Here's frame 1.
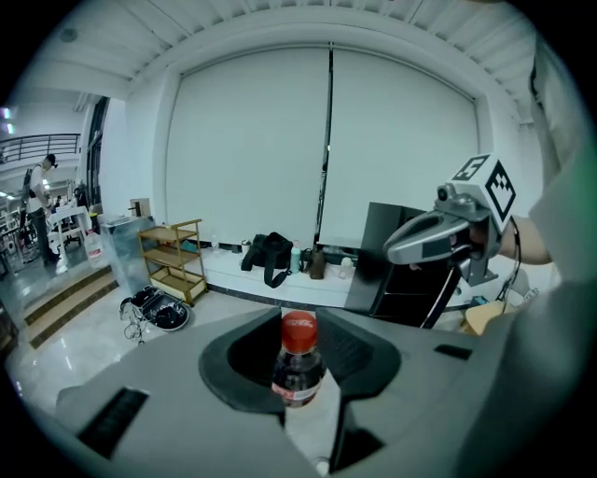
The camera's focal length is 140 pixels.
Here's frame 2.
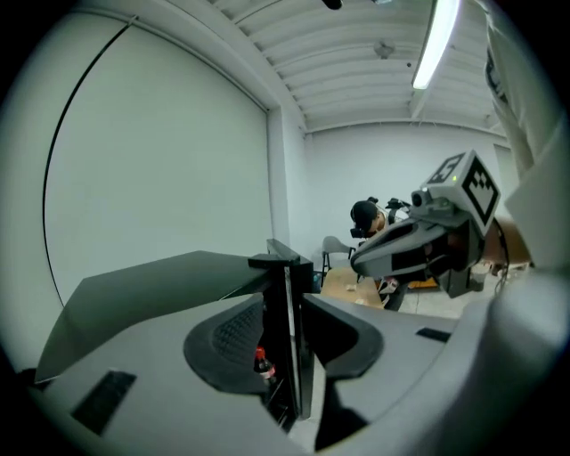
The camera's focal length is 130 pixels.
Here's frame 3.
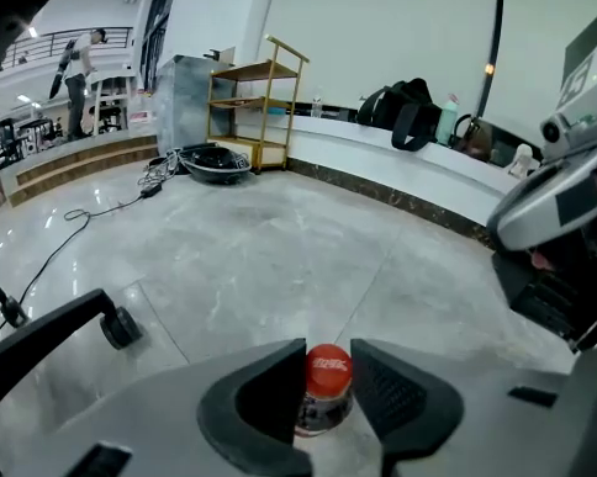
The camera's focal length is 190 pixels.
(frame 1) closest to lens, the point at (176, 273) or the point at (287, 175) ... the point at (287, 175)
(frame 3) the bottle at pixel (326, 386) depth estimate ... 3.4 in
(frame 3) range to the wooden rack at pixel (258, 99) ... 38.9 in
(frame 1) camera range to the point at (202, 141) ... 43.5 in
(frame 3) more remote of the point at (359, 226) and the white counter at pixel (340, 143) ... the white counter at pixel (340, 143)
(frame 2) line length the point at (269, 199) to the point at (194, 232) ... 38.7 in
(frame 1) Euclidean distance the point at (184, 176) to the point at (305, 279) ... 66.3 in
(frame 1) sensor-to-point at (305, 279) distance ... 46.7 in
